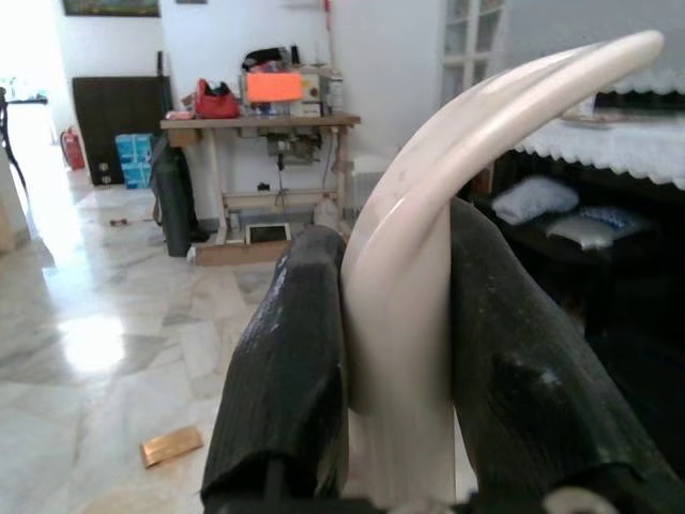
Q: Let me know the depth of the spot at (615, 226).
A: 1154 mm, roughly.
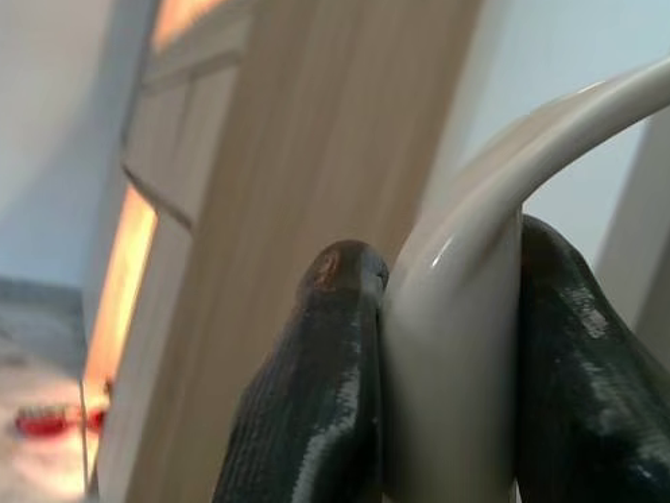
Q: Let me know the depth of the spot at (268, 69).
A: 926 mm, roughly.
